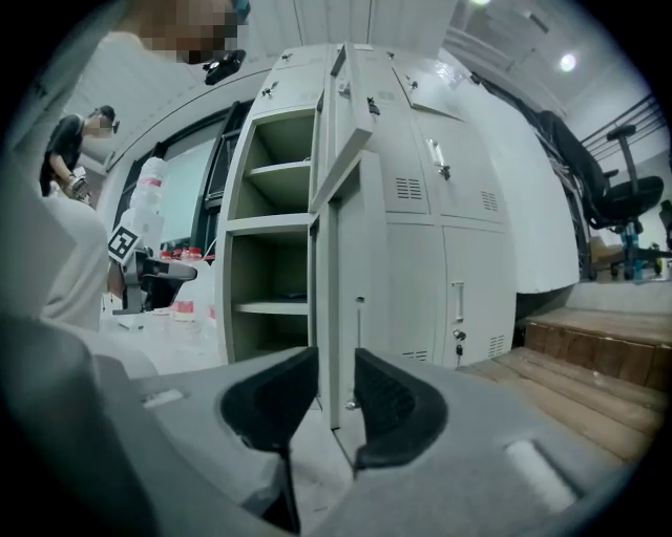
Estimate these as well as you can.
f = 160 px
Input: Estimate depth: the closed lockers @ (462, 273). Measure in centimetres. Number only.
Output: 35.2
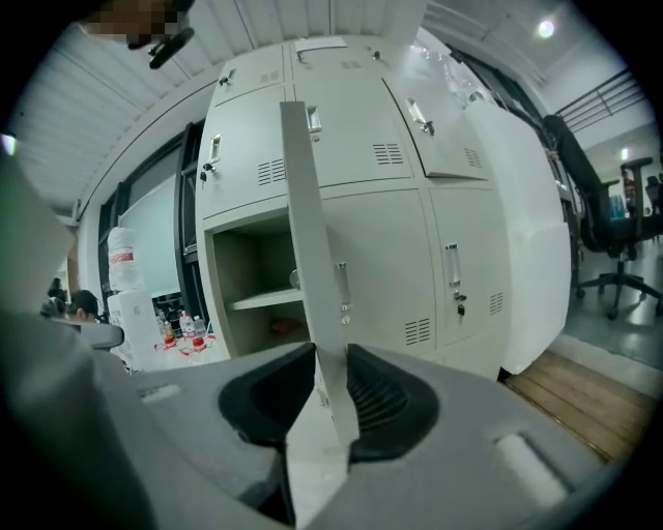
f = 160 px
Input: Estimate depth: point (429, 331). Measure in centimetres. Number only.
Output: 34.7
